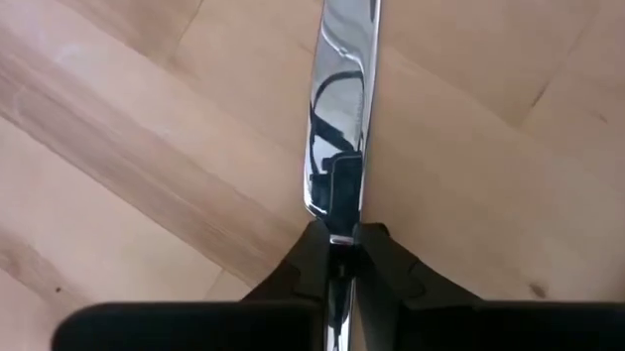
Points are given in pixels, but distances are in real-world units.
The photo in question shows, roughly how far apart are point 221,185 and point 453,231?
0.067m

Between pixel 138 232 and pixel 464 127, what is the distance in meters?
0.098

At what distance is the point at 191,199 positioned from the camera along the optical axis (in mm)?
93

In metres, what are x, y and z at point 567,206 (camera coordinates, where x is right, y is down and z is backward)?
(0.070, 0.009, -0.086)

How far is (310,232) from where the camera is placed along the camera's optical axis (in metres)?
0.092

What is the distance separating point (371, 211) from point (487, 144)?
0.036 m

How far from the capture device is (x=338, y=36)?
91mm

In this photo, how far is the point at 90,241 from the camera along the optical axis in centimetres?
9.7

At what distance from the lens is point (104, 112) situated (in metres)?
0.093

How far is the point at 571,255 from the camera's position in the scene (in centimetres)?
8.7

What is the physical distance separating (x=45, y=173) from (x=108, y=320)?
0.086 meters

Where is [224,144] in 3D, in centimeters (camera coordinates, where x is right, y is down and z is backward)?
(-2.5, -0.9, -9.1)

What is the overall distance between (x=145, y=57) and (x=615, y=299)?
148mm

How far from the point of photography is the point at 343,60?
91mm

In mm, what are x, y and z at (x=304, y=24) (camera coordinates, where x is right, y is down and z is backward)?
(-2, -41, -88)

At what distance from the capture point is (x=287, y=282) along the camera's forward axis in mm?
64

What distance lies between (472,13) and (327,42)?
3.9cm

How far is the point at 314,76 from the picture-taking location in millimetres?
92
